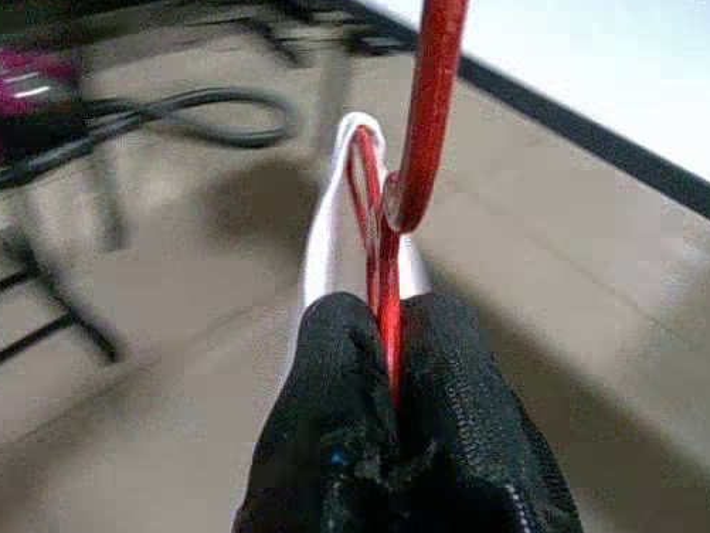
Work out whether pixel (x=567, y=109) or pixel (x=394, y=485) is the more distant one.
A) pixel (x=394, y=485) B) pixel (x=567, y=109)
B
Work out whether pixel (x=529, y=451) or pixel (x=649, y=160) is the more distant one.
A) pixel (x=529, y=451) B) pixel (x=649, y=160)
B
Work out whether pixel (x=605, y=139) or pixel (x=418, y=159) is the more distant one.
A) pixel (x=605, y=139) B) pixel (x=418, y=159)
A
